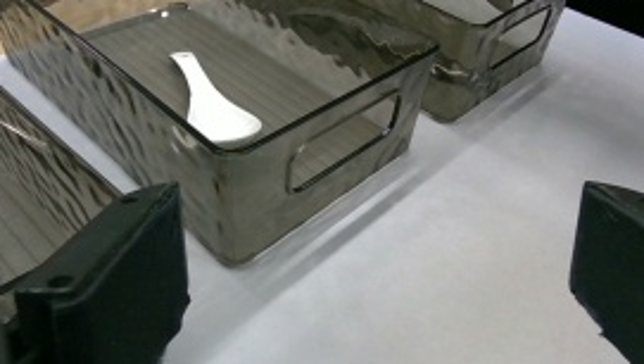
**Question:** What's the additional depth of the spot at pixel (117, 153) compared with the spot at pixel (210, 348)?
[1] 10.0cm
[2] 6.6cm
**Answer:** 2

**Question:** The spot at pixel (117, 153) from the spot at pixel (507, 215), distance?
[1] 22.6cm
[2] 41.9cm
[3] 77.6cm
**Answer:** 1

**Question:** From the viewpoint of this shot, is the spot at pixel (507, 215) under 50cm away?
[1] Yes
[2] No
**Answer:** 1

